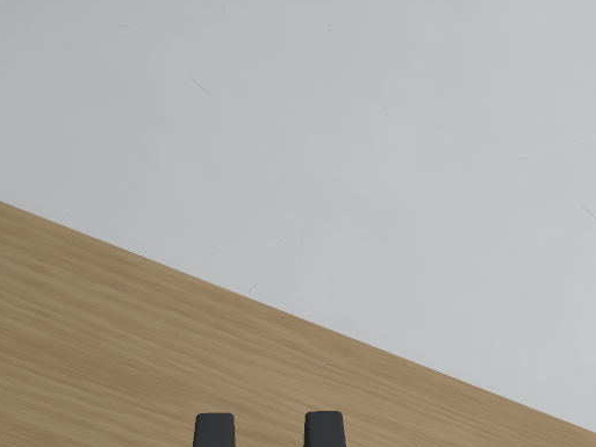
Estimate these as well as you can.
Operator: camera to the point at [90, 141] distance pls
(Unit: m) Format: JSON
Robot: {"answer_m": 0.194}
Operator: Give me the depth of the point at [594, 53]. (Unit: m) Format: JSON
Robot: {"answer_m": 0.230}
Operator: If I'm looking through this camera, how far away is the point at [558, 341], in m? Format: JSON
Robot: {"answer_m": 0.213}
Operator: Please compute the straight-line distance between the point at [558, 341] and the point at [450, 122]. (Unit: m) Format: JSON
Robot: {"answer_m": 0.088}
Operator: How much distance separates the camera from the point at [450, 122], in m? Format: JSON
Robot: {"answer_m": 0.217}
Operator: Checking: how far is the point at [298, 145] from my camera right now, in m? Format: JSON
Robot: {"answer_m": 0.206}
Operator: Give me the direct distance from the point at [90, 141] to the point at [298, 145]. (Unit: m) Format: JSON
Robot: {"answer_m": 0.070}
Operator: Report the depth value at the point at [279, 327]. (Unit: m) Format: JSON
Robot: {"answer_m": 0.197}
